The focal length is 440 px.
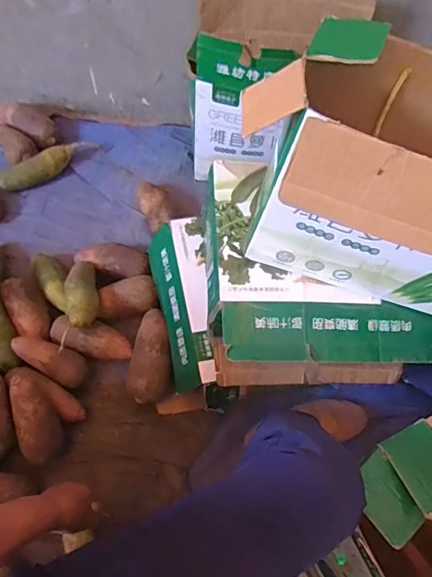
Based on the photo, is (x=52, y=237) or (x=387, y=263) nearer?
(x=387, y=263)

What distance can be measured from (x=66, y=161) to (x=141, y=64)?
0.284 m

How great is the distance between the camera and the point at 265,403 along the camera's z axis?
81.1 cm

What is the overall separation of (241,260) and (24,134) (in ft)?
2.408

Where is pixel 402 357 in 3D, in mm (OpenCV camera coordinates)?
(283, 110, 666)

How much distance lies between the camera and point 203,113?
3.216ft

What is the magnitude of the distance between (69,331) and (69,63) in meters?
0.693

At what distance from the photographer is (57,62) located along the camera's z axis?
1160 mm

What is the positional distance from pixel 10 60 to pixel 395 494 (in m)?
1.243

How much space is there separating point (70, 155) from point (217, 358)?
690mm

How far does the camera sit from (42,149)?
113.7 cm

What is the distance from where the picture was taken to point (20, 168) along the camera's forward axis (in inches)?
42.59

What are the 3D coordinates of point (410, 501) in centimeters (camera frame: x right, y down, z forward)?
(21.2, 23.3, 45.0)

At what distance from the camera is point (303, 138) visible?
0.468 meters

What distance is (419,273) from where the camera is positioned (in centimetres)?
60.4

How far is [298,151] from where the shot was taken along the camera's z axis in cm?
47.5

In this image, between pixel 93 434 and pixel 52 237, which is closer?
pixel 93 434

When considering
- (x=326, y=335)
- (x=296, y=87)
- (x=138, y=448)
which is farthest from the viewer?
(x=138, y=448)

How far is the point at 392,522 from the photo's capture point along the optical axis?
449mm

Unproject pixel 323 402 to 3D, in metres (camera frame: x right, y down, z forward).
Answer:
(0.207, 0.223, 0.825)

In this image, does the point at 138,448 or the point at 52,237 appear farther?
the point at 52,237

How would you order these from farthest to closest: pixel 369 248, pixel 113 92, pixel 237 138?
pixel 113 92, pixel 237 138, pixel 369 248

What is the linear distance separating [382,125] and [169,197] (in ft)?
1.797
